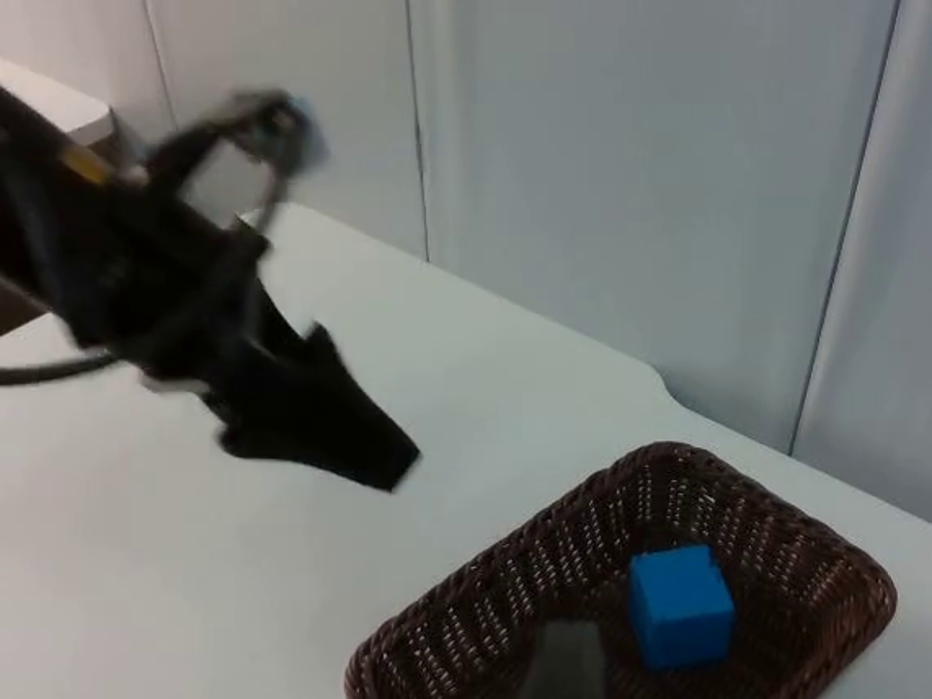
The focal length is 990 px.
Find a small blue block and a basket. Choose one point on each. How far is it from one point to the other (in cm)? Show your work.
Small blue block: pixel (679, 600), depth ≈ 58.4 cm
Basket: pixel (433, 681), depth ≈ 59.1 cm
Offset across the image ≈ 15.3 cm
Depth offset = 59.1 − 58.4 = 0.7 cm
Total distance = √(offset across the image² + depth offset²) = √(15.3² + 0.7²) = 15.3 cm
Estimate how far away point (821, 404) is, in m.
0.768
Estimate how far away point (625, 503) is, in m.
0.675
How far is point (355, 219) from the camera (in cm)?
102.5
